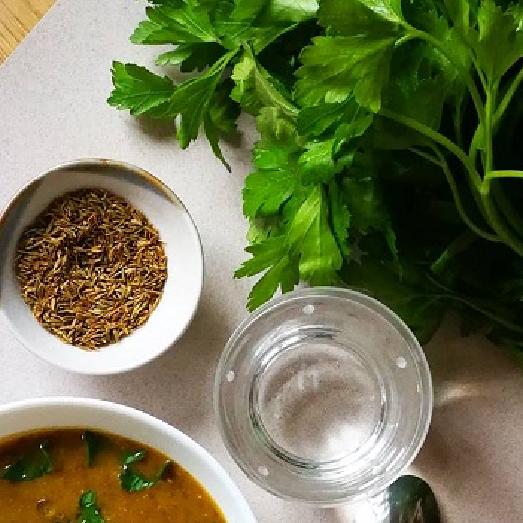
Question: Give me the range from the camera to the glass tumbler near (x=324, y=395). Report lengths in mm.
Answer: 596mm

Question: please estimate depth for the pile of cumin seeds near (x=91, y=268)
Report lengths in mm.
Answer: 584mm

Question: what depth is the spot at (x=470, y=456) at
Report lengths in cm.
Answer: 59.7cm

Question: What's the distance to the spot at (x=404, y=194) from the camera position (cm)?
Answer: 56.5cm

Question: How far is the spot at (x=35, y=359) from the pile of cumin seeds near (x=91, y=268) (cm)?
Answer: 4.2cm

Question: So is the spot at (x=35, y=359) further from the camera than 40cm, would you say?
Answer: yep

